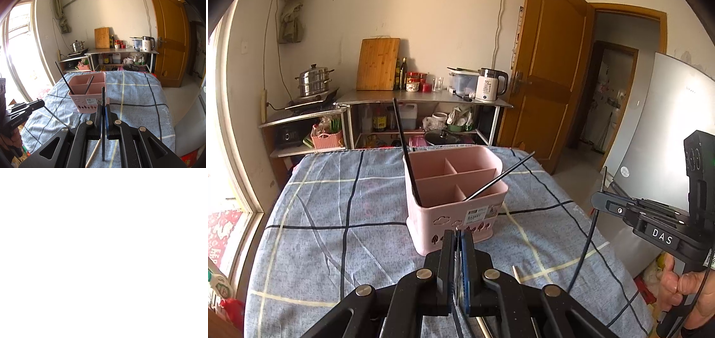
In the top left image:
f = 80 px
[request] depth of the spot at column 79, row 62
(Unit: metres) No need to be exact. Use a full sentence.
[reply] Relative to the camera, the spot at column 79, row 62 sits at a depth of 1.44 metres.
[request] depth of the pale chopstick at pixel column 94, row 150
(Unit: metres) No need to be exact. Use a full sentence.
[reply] Relative to the camera, the pale chopstick at pixel column 94, row 150 sits at a depth of 0.20 metres.
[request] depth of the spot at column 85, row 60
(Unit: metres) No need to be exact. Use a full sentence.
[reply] Relative to the camera, the spot at column 85, row 60 sits at a depth of 1.37 metres.
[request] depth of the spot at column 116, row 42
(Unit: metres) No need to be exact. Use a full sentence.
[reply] Relative to the camera, the spot at column 116, row 42 sits at a depth of 1.33 metres.
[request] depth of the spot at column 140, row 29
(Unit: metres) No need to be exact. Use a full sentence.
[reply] Relative to the camera, the spot at column 140, row 29 sits at a depth of 1.09 metres.
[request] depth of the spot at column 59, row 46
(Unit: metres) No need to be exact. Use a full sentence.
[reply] Relative to the camera, the spot at column 59, row 46 sits at a depth of 1.33 metres.
